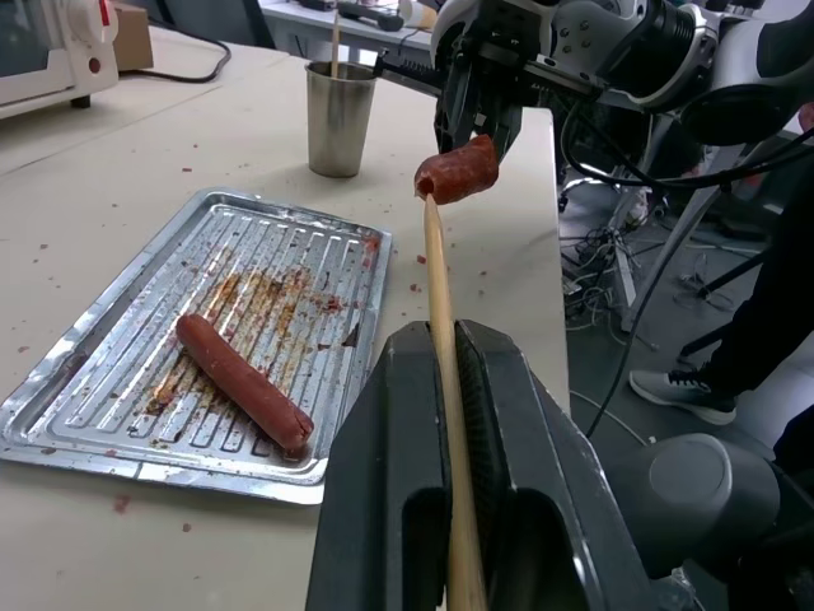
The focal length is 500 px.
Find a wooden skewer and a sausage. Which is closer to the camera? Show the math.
Wooden skewer: pixel (464, 579), depth ~ 6.3 cm
Sausage: pixel (244, 385), depth ~ 21.8 cm
Comparison: 6.3 < 21.8
Closer to the camera: wooden skewer
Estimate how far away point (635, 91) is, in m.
0.323
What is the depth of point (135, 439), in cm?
20.0
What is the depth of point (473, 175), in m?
0.173
